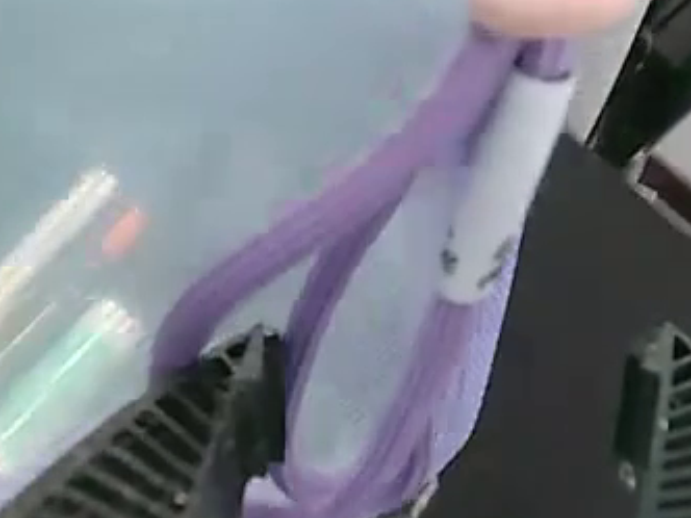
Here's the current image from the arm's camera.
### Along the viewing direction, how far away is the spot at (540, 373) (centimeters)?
39 cm

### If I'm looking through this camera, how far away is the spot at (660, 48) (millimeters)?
1849 mm

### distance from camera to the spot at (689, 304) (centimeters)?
47 cm

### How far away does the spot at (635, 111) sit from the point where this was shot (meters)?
1.88 m

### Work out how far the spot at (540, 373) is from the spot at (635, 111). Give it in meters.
1.61 m

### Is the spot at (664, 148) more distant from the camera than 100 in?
No

